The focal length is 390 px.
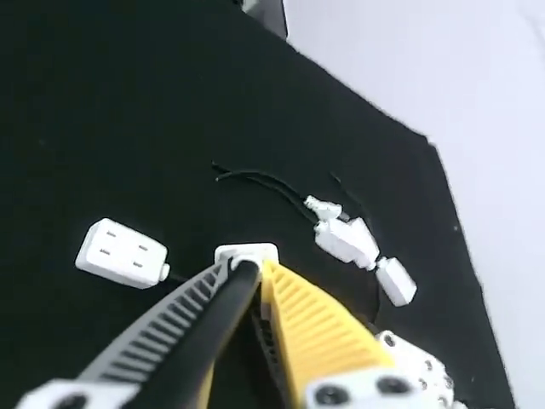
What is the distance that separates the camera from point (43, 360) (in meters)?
0.213

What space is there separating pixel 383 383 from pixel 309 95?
0.474 m

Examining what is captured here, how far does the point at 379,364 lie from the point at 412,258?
0.489 meters

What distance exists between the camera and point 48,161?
0.257 meters

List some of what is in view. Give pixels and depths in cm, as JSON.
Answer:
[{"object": "white outlet socket", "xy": [122, 252], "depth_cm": 24.7}, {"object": "white two-prong plug", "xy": [245, 254], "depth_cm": 13.1}]

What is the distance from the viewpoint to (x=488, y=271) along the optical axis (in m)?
0.684

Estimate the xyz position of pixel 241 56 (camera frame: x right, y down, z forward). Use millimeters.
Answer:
(-25, -166, 448)

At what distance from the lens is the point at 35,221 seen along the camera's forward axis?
23.8 centimetres

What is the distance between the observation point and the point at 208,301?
0.341 feet

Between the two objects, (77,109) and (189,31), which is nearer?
(77,109)

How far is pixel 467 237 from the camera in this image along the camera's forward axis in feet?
2.334

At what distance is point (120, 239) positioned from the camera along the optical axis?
24.8cm

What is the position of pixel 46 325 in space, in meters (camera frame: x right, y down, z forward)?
(-0.123, 0.071, 0.221)

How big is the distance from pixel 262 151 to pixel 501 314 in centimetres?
54.4

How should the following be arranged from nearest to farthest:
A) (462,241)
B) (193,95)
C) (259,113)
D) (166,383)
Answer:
(166,383), (193,95), (259,113), (462,241)

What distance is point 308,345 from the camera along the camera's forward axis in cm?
9.2

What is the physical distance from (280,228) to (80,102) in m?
0.206

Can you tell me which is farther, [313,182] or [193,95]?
[313,182]
